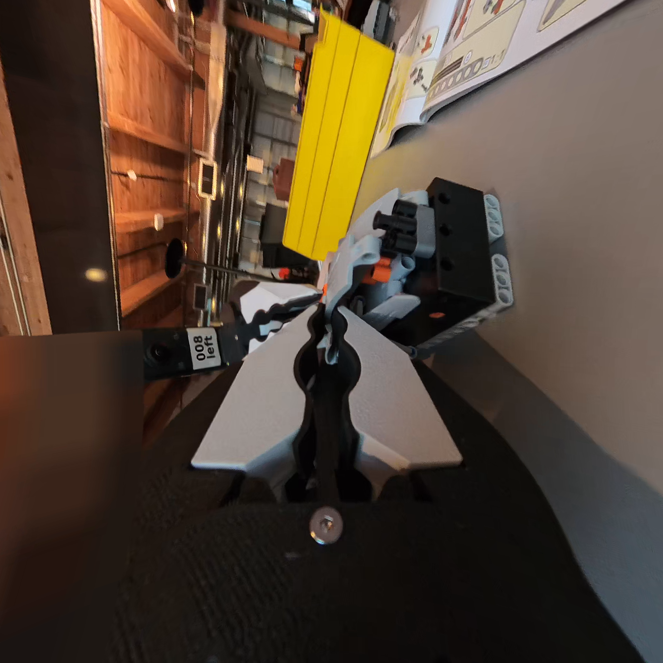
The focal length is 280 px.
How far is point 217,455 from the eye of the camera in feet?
0.217

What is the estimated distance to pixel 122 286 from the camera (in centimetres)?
459.7

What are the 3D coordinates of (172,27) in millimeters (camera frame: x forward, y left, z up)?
(4627, 2645, 5063)

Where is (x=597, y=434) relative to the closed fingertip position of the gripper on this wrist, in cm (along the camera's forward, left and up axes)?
(-8.0, -7.2, -4.0)

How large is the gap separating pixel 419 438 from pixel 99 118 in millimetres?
3573

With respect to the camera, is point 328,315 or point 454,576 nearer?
point 454,576

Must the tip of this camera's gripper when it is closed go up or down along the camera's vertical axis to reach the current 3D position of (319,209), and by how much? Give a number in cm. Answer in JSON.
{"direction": "up", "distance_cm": 18.1}

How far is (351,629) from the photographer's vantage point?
3.9cm

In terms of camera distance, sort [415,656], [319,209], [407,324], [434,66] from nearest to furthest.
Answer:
1. [415,656]
2. [407,324]
3. [434,66]
4. [319,209]

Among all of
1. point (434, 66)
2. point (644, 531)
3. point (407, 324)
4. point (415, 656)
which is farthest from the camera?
point (434, 66)

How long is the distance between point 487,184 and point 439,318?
0.247 ft

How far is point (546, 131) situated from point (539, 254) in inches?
1.99

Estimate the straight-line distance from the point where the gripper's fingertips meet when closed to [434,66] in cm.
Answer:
21.5

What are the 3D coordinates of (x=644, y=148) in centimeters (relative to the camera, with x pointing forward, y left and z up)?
(7.5, -8.4, 4.9)

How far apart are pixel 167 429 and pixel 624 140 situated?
0.492 feet

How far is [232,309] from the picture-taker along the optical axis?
0.817 feet

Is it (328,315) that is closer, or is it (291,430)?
(291,430)

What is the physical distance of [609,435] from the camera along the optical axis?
7.1 centimetres

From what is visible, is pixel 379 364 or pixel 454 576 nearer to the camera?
pixel 454 576

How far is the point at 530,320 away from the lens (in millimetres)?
99

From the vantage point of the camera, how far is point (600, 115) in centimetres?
8.8

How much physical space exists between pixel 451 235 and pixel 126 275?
19.059 feet

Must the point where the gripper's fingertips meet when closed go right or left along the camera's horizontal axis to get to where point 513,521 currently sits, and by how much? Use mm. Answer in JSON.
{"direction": "right", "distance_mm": 37}

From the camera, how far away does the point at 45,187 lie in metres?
2.416

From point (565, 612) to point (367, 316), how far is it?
10.6 cm

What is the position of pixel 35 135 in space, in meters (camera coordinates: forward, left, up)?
(2.245, 2.387, 1.584)

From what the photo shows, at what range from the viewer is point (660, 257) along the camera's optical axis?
68 mm
